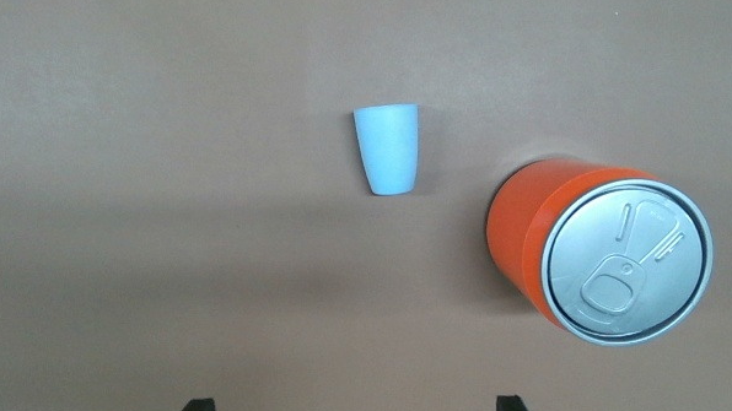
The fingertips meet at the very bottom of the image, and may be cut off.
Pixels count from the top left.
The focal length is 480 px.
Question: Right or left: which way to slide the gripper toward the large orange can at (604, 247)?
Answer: right

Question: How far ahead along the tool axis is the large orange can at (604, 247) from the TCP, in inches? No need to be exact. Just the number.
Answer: 11

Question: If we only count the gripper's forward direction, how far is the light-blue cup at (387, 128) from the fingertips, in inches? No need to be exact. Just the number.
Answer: 16

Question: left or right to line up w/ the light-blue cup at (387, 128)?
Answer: right

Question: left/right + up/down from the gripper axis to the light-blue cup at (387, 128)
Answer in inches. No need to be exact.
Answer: 1 to the right; 5 up

